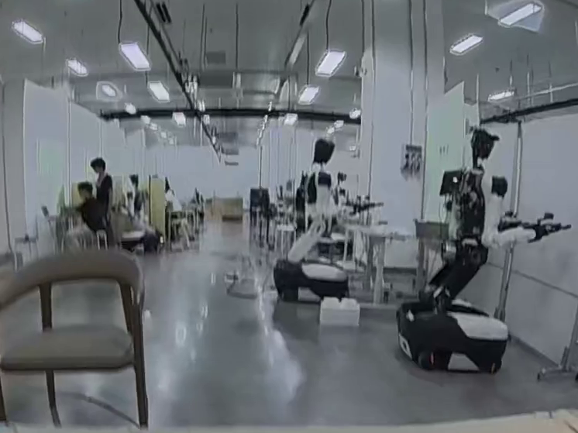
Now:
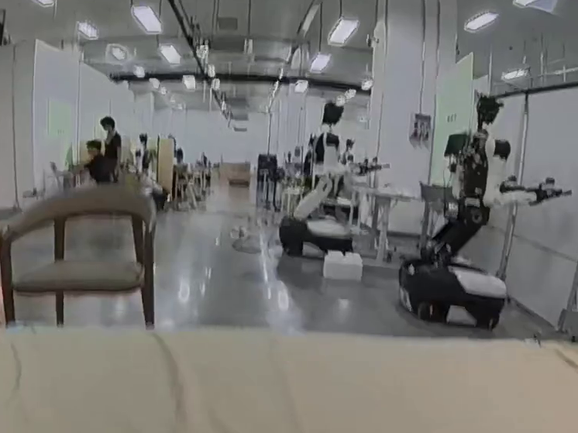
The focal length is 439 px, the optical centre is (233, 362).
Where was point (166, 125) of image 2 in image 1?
[157, 163]
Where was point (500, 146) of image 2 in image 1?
[497, 183]
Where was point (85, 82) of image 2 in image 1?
[75, 121]
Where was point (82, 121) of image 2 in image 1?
[73, 161]
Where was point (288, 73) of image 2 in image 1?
[277, 105]
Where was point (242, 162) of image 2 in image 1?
[234, 197]
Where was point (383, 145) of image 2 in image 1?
[374, 178]
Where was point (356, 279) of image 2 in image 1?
[353, 324]
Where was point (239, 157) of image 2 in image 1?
[232, 192]
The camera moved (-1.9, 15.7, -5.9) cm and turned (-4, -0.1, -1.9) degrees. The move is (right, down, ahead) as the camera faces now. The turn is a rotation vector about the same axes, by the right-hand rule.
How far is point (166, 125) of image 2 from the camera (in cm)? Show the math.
Same point in image 1: (157, 163)
Lens distortion: too large to triangulate
Estimated depth ~ 681.3 cm
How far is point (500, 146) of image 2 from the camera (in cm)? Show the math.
Same point in image 1: (497, 183)
Lens distortion: too large to triangulate
Estimated depth ~ 206.5 cm
